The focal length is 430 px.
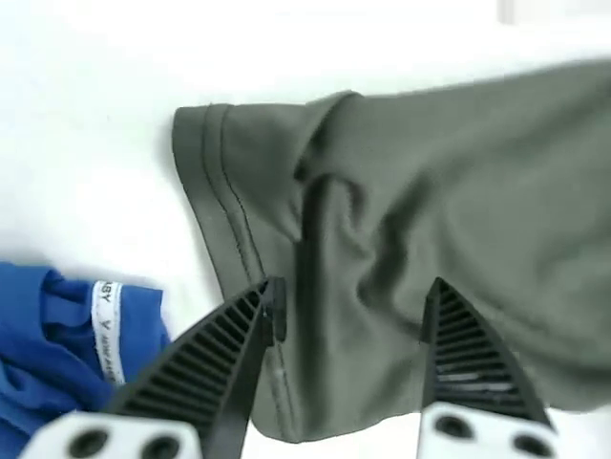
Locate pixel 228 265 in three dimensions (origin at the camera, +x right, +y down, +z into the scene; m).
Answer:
(-0.033, 0.015, 0.181)

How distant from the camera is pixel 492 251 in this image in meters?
0.183

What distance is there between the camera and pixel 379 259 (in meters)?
0.181

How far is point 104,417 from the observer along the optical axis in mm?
75

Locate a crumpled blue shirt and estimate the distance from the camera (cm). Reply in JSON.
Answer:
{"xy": [57, 355], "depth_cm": 18.5}

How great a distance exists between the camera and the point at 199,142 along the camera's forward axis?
6.36 inches

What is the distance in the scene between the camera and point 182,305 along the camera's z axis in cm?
19.7

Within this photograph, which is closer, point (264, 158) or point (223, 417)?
point (223, 417)

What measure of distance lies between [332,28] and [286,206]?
0.065 meters

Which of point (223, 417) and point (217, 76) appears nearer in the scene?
point (223, 417)

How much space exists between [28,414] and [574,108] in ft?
0.815

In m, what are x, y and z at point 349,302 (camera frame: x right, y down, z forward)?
(0.018, 0.031, 0.180)

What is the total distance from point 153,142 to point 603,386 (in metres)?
0.233

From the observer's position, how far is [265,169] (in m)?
0.164

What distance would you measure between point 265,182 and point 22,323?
11.5cm

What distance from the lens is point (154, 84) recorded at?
15.5 cm

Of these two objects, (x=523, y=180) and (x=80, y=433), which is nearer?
(x=80, y=433)

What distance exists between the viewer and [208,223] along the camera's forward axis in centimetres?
17.6
